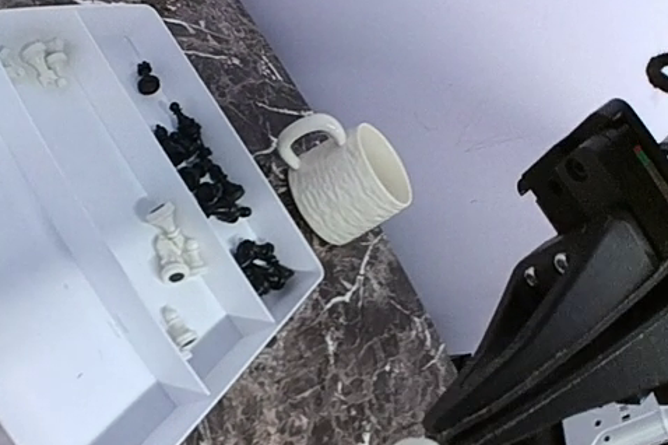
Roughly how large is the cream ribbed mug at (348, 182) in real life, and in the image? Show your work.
Actual span ≈ 11.9 cm
Endpoints: (310, 115), (374, 226)
Apparent span = √((374 − 310)² + (226 − 115)²) = 128 px
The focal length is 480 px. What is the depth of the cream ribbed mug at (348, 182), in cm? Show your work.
Distance = focal length × actual span ÷ apparent span = 480 × 11.9 ÷ 128 = 44.6 cm
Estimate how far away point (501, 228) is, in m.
0.592
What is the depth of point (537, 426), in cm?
11.2
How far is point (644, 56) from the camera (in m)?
0.422
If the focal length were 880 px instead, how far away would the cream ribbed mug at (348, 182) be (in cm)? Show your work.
Distance = focal length × actual span ÷ apparent span = 880 × 11.9 ÷ 128 = 81.8 cm
